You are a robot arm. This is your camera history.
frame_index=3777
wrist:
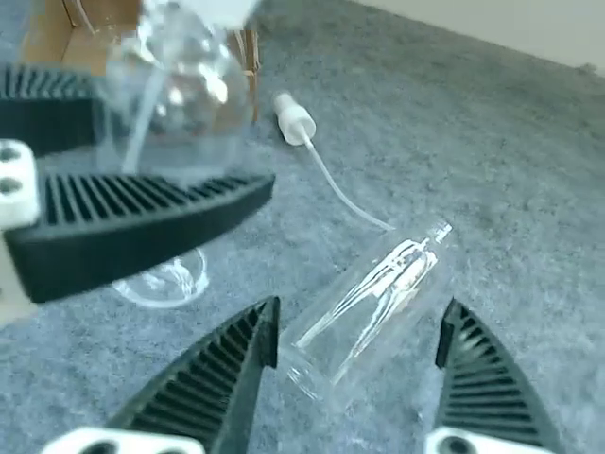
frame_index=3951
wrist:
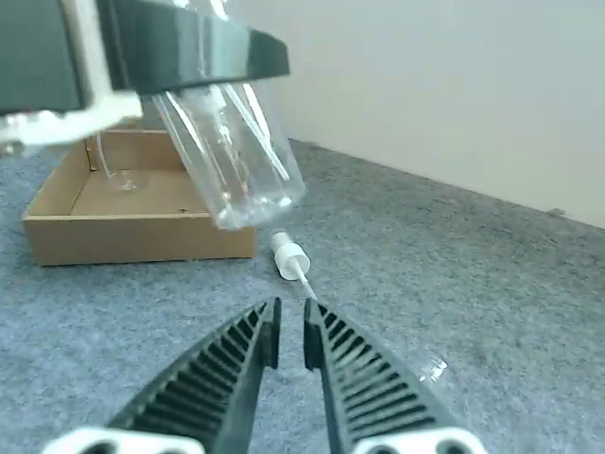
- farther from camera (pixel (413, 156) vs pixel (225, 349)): pixel (413, 156)
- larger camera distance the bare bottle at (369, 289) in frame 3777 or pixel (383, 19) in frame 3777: pixel (383, 19) in frame 3777
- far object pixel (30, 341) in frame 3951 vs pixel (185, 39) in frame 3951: pixel (30, 341) in frame 3951
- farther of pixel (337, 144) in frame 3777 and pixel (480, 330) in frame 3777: pixel (337, 144) in frame 3777
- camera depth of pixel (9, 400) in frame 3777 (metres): 0.186
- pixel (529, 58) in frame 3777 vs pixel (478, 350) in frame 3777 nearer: pixel (478, 350) in frame 3777
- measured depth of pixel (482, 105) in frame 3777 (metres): 0.339
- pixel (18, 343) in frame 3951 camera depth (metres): 0.246
